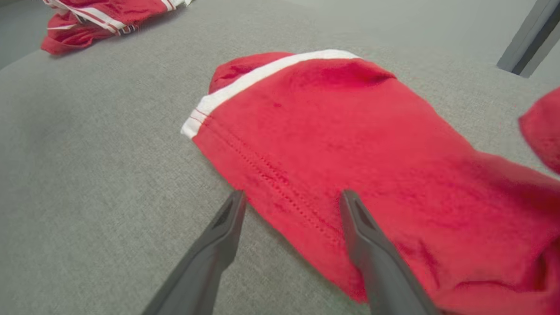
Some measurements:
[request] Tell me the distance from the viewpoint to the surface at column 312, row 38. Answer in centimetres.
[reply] 31.4 cm
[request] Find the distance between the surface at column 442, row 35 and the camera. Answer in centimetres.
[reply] 53.7 cm
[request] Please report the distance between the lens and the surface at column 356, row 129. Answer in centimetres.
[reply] 13.8 cm
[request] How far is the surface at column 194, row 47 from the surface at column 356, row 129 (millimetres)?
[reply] 262 mm
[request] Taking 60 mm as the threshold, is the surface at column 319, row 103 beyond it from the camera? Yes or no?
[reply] Yes
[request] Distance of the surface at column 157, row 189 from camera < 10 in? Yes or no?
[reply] Yes
